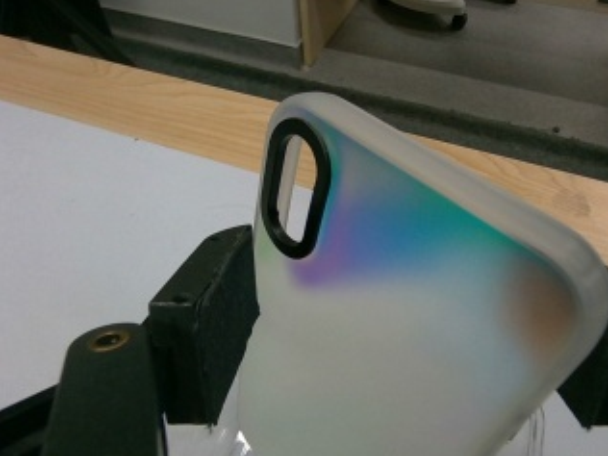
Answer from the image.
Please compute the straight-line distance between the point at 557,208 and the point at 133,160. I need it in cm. 28
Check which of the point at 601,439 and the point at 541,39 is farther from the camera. point at 541,39
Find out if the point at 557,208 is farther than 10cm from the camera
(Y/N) Y
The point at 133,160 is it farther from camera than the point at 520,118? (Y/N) N
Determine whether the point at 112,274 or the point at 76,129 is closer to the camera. point at 112,274
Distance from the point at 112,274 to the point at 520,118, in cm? 131
